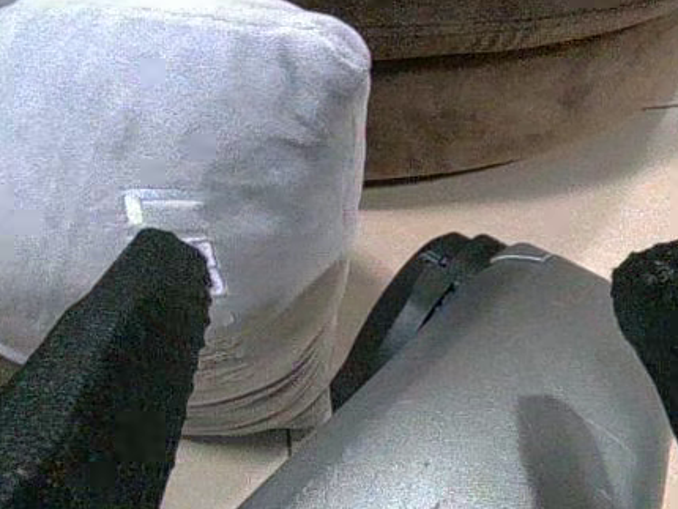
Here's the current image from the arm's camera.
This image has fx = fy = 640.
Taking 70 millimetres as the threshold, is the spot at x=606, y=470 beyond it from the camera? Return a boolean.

True

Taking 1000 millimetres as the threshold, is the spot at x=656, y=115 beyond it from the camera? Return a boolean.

False

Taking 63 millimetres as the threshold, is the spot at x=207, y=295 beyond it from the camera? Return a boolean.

True

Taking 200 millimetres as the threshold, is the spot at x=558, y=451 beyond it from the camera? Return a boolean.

False

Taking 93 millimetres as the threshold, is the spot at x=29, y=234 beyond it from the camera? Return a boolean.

True

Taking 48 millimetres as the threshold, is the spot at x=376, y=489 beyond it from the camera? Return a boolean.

True

